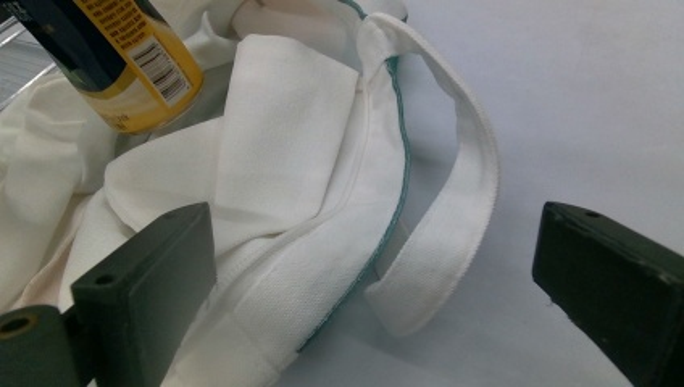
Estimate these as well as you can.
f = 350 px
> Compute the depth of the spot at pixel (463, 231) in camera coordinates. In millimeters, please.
132 mm
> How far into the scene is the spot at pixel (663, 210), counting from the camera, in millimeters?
161 mm
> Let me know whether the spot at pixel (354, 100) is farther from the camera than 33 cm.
nope
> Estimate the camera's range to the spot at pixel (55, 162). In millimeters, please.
206 mm
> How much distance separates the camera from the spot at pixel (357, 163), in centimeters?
17.2 cm
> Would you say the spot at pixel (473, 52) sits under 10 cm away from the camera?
nope
